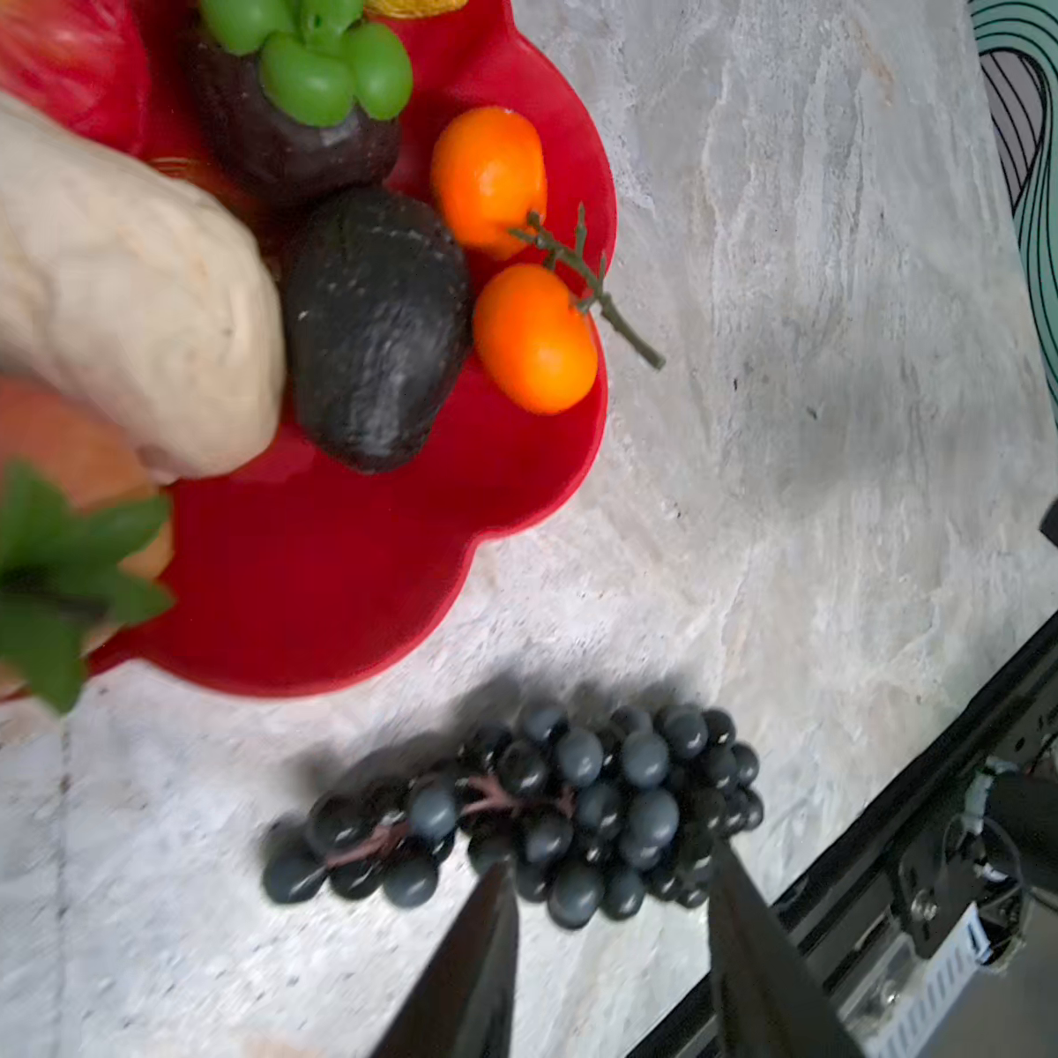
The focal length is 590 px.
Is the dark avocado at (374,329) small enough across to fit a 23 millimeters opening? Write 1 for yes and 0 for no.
0

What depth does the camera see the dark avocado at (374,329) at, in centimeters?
16.5 centimeters

